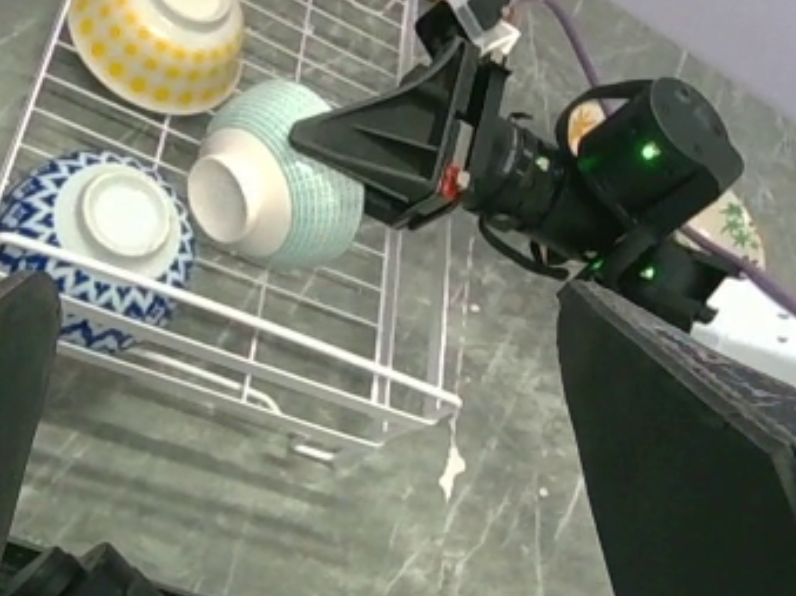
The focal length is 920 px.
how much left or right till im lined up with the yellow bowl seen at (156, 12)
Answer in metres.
Estimate: 0.099 m to the left.
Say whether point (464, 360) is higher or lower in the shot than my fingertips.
In the shot, point (464, 360) appears lower than the fingertips.
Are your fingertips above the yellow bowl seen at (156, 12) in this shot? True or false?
False.
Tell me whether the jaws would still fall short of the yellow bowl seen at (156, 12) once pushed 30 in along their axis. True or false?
False.
